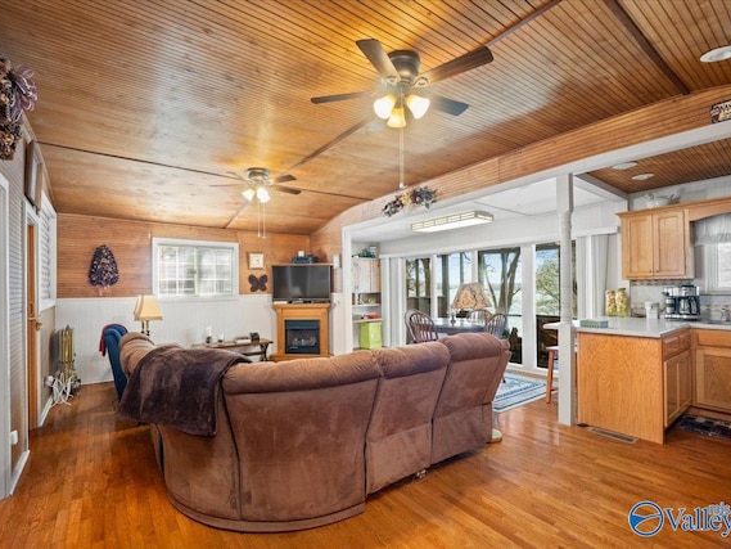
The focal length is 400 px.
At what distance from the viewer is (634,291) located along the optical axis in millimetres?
4852

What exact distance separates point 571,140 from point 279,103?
2.52 meters

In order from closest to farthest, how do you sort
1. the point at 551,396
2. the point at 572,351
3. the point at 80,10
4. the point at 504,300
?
1. the point at 80,10
2. the point at 572,351
3. the point at 551,396
4. the point at 504,300

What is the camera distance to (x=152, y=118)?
3162 millimetres

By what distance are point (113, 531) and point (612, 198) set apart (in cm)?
559

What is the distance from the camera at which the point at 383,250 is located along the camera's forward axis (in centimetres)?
850

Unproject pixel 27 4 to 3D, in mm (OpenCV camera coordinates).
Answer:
(-1689, -1348, 1920)

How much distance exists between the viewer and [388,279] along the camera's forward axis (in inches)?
333

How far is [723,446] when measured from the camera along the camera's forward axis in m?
3.26

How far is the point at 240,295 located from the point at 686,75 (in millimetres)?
6400

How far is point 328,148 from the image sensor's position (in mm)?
3928

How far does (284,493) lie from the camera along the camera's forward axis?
214 centimetres

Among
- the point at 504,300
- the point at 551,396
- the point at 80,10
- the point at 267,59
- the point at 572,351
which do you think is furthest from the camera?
the point at 504,300

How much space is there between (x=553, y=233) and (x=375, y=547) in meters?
4.71

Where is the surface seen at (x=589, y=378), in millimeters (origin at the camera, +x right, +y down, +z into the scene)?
(2018, 941, 3672)

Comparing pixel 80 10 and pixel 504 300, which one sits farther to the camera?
pixel 504 300

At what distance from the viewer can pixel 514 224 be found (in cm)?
596

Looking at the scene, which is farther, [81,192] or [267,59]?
[81,192]

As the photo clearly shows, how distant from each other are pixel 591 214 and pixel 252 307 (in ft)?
18.1

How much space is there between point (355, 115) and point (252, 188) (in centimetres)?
181

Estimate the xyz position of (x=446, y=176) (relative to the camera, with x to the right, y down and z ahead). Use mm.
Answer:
(943, -1145, 4692)

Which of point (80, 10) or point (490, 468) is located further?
point (490, 468)

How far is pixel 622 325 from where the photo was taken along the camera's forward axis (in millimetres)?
3775
